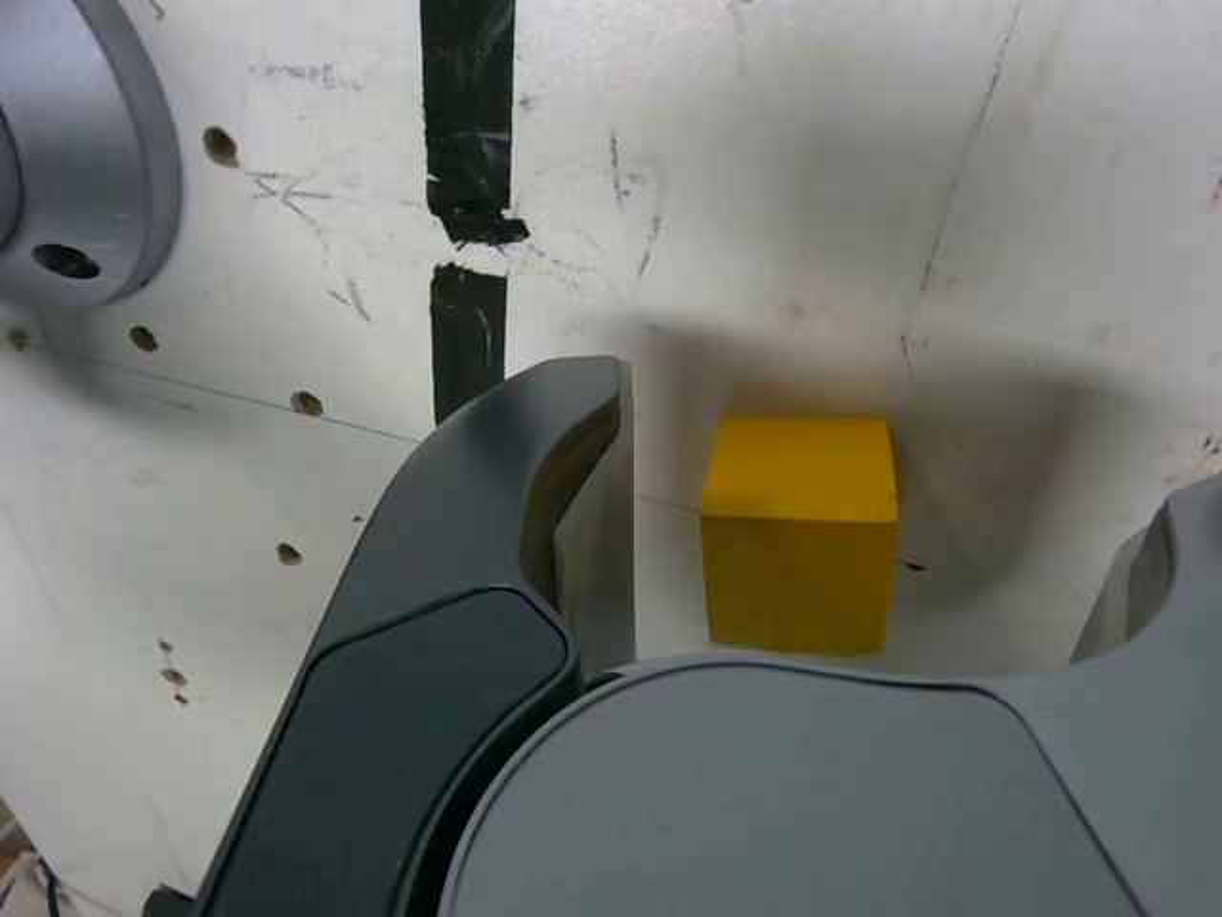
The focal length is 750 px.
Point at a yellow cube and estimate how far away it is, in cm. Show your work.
Location: (799, 530)
Opposite edges: (700, 532), (897, 538)
Size in pixels = √((897 - 700)² + (538 - 532)²) = 197 px
True size ≈ 3.9 cm
Depth = focal length × true size / size in pixels = 750 × 3.9 / 197 = 14.8 cm
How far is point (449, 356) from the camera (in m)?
0.20
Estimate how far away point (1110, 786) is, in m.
0.05
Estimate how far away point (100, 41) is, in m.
0.16
